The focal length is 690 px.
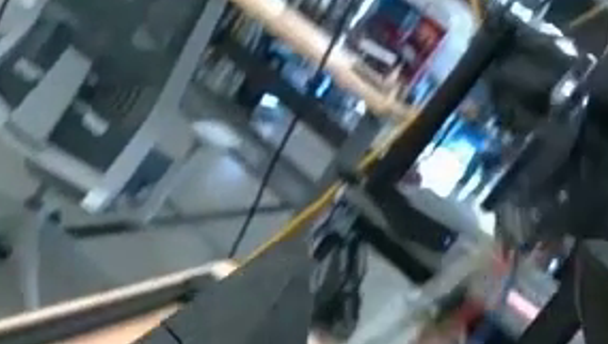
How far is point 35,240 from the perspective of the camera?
2.082 meters

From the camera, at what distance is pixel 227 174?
11.851ft

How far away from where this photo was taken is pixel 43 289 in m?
2.014

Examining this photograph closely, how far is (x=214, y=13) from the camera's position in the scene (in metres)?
1.710

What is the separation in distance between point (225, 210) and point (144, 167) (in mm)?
1392

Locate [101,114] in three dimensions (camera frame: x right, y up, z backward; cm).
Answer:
(-50.1, 14.6, -179.7)

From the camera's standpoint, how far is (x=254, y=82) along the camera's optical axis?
3236mm

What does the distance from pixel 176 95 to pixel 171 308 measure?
1.034 metres

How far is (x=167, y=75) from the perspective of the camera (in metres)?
1.764

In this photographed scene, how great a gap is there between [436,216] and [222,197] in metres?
2.305

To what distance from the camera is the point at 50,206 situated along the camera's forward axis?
2198 mm

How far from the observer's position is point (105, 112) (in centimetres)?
179.6

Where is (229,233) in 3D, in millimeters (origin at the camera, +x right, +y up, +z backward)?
(-322, -273, -3147)

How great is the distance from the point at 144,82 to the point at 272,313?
5.784ft

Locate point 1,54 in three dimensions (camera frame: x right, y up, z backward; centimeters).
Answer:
(-75.5, 29.7, -182.7)

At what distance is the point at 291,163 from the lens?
3287mm
